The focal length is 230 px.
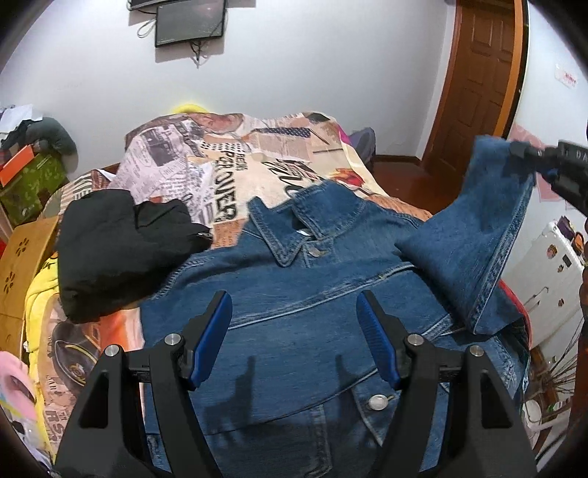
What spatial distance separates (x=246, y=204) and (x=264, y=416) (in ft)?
1.02

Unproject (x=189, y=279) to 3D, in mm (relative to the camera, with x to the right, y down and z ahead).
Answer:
(-138, 55, 273)

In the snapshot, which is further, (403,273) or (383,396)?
(403,273)

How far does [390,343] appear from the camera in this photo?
7.2 centimetres

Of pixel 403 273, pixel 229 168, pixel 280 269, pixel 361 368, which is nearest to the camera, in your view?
pixel 361 368

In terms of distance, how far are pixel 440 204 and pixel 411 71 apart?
118.0cm

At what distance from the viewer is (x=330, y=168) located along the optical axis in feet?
2.18

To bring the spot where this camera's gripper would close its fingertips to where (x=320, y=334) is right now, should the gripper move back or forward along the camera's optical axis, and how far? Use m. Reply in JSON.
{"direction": "forward", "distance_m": 0.075}

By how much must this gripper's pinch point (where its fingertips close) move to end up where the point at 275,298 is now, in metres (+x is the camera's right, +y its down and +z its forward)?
(-0.021, 0.033, 0.118)

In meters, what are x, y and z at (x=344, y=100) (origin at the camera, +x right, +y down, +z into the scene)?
(0.374, -1.026, 1.434)

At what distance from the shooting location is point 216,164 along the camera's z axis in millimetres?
459

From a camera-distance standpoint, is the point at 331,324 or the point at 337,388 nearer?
the point at 337,388

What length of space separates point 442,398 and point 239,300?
0.779 ft

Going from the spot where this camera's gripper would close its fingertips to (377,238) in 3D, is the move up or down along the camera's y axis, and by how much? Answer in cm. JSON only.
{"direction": "up", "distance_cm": 3.3}

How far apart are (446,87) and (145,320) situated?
2486mm

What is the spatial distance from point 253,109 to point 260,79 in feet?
0.69

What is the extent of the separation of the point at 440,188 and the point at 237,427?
226.9cm

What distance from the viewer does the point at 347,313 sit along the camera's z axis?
21.8 cm

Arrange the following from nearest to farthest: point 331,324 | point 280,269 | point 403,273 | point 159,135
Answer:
point 331,324 < point 403,273 < point 280,269 < point 159,135

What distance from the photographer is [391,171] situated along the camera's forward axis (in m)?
1.85

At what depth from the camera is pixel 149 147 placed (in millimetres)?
479

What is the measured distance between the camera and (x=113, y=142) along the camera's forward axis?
1.03 m

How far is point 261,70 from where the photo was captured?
1.12 m

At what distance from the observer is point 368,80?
134.7 centimetres

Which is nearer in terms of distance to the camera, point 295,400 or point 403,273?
point 295,400

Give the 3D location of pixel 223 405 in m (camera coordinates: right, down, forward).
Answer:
(-0.063, 0.149, 0.152)

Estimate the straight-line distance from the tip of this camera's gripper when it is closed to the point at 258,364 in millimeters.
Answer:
102
